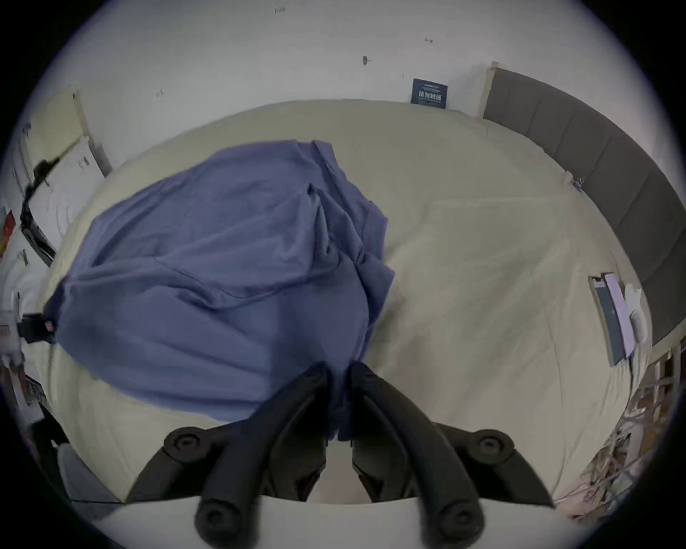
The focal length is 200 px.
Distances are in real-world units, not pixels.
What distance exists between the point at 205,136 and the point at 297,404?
0.867 m

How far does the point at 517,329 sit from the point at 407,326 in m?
0.105

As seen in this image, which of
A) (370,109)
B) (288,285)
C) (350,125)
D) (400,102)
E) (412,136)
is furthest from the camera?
(400,102)

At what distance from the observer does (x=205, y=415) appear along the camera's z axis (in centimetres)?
11.0

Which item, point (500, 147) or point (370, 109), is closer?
point (500, 147)

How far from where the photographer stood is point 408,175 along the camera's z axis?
9.57 inches

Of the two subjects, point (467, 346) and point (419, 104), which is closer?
point (467, 346)

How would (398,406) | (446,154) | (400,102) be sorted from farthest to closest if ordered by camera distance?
(400,102) → (446,154) → (398,406)

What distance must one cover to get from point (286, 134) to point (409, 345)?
0.475 m

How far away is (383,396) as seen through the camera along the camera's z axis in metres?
0.071

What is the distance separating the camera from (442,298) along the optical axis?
0.498ft

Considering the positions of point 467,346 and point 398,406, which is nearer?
point 398,406

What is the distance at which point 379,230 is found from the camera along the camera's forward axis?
182 mm

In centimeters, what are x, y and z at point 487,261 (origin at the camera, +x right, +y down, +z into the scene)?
(14.1, -1.4, 16.8)

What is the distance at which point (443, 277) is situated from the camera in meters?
0.161

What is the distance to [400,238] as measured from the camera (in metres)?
0.185

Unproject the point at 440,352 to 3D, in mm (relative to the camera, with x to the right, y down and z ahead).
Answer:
(71, 56, 130)

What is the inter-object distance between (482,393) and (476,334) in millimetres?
47

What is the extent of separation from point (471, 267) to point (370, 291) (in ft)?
0.330

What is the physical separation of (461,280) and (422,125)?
0.446 metres

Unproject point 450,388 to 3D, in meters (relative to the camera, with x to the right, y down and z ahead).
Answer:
(0.075, 0.079, 0.116)

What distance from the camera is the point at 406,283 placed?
0.161 meters

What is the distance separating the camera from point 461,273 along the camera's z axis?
0.162 m
